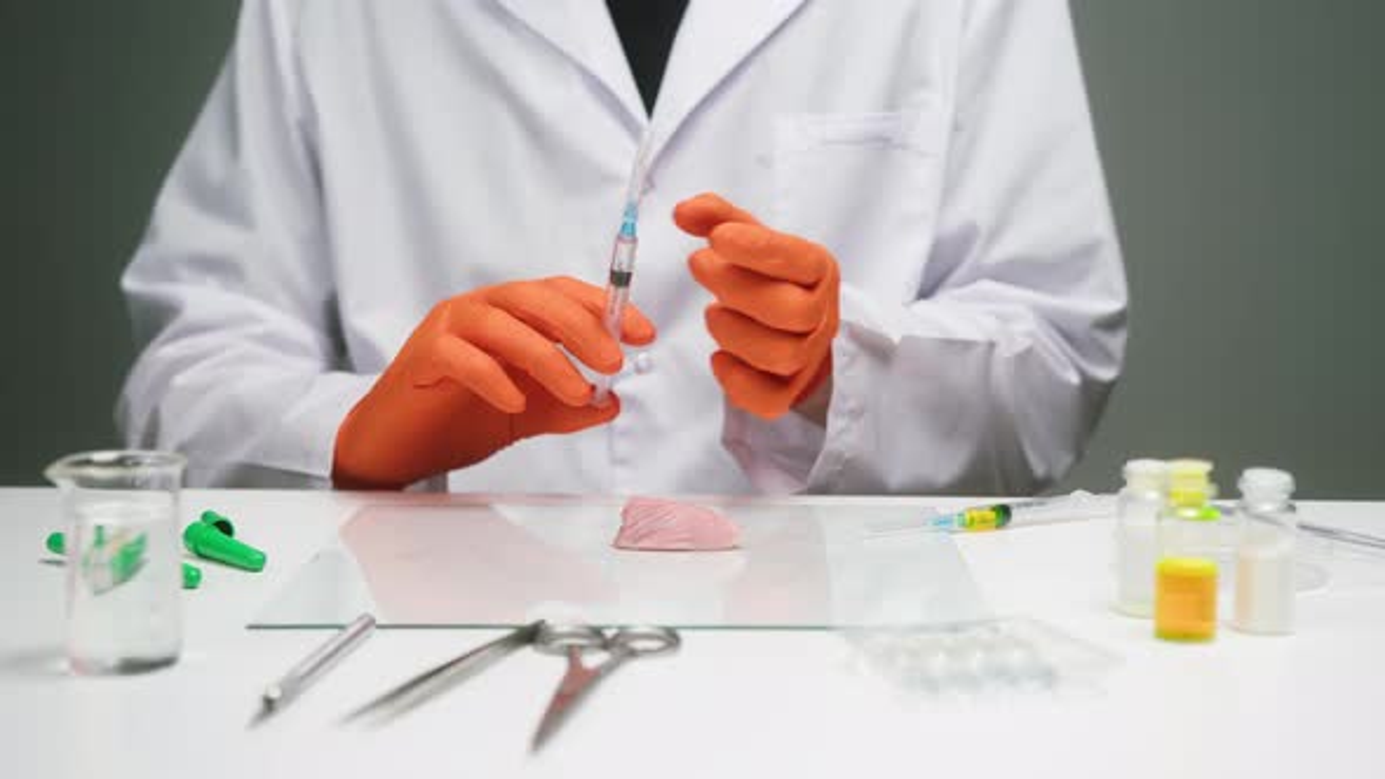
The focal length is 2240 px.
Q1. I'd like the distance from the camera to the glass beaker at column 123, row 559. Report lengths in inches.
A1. ~32.3 inches

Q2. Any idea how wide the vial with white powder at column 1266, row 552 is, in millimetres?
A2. ~22 millimetres

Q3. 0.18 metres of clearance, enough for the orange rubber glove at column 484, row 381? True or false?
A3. true

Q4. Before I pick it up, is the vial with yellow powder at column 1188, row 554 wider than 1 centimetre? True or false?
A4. true

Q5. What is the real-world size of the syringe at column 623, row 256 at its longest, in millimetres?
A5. ~138 millimetres

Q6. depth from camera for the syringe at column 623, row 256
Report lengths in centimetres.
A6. ~110.0 centimetres

